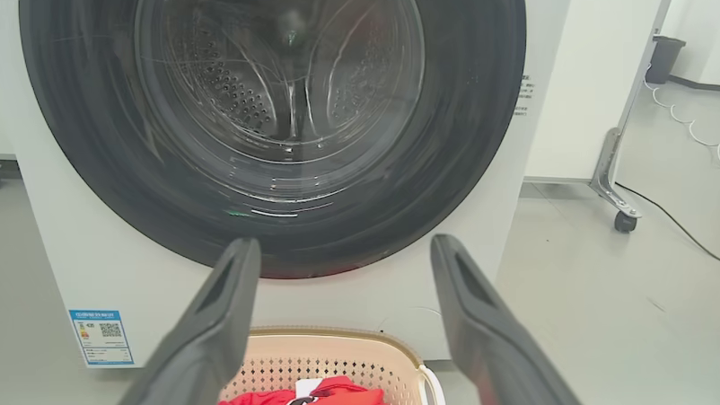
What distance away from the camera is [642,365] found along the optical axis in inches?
26.23

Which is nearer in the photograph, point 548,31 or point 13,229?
point 548,31

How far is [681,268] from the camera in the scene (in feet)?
2.944

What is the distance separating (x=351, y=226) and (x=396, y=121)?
121 mm

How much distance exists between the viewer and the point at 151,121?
415mm

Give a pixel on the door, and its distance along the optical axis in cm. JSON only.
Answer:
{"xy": [479, 54], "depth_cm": 37.9}

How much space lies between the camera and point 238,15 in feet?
1.349

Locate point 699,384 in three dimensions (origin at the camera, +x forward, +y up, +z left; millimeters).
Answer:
(645, -265, -493)

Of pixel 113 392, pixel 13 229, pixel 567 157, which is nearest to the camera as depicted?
pixel 113 392

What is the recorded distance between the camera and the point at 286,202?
466mm

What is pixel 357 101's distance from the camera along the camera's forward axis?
457 millimetres

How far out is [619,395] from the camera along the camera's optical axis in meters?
0.614

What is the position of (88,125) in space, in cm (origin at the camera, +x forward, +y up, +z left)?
(37.8, 6.9, 24.3)

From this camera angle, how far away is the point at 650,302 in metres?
0.797

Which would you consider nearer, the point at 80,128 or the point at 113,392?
the point at 80,128

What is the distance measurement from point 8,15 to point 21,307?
1.537ft

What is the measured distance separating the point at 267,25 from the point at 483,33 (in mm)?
201

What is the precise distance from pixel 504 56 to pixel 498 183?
134 millimetres
